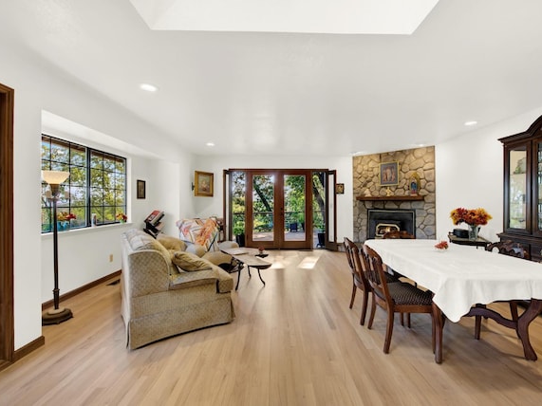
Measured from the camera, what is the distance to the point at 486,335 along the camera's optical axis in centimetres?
235

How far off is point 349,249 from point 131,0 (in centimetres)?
272

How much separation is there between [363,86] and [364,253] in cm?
166

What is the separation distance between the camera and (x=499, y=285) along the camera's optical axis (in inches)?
67.2

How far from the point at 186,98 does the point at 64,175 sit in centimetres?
148

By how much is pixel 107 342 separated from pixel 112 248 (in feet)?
7.16

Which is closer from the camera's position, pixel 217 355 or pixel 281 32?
pixel 281 32

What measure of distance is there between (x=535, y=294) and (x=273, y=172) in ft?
17.6

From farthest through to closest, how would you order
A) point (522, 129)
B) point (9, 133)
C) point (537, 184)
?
point (522, 129) > point (537, 184) > point (9, 133)

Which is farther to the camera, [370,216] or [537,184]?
[370,216]

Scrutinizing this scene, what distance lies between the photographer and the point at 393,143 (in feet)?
16.6

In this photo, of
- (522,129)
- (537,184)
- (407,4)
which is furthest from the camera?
(522,129)

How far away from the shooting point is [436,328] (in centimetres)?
196

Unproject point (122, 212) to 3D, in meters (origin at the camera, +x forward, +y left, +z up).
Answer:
(4.52, 2.53, -0.17)

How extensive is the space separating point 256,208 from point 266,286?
296 cm

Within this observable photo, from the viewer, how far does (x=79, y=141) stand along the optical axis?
141 inches

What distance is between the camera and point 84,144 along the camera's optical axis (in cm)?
372

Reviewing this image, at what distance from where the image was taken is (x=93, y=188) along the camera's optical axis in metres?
3.92

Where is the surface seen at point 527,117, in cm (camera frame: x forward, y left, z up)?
(326, -337, 113)

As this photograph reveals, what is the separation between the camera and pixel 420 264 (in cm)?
209

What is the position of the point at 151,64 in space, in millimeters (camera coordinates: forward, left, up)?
(2169, 982, 1149)

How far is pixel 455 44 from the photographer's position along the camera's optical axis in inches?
71.3
